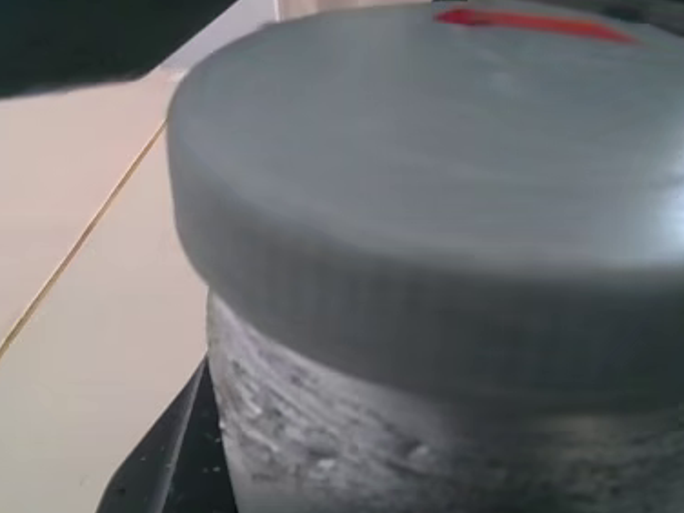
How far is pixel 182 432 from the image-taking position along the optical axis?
0.231 feet

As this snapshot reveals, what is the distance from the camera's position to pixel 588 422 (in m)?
0.05

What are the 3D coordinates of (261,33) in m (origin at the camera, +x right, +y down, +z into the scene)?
(-0.008, -0.022, 0.072)

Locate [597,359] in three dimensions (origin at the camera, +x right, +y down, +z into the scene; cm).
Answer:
(1.8, 0.7, 5.0)

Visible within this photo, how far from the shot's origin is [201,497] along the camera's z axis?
63 mm

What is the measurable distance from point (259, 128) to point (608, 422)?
0.122 feet

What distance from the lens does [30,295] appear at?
0.40 meters

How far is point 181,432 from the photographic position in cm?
7.1

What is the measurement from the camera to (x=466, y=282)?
4.9 cm

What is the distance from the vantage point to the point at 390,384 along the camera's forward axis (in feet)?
0.17

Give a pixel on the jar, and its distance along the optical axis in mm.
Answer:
[504, 488], 54 mm

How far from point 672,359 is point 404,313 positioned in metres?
0.02

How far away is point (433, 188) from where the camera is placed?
0.180 feet

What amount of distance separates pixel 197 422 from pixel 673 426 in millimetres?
44
